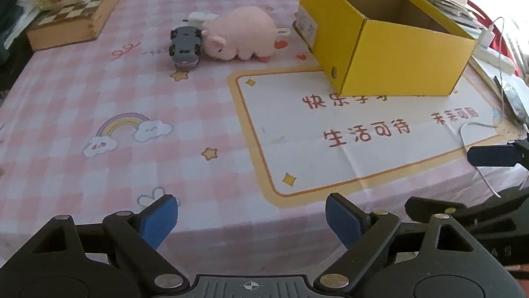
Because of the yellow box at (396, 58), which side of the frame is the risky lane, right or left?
Right.
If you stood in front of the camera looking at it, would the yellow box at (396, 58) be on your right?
No.
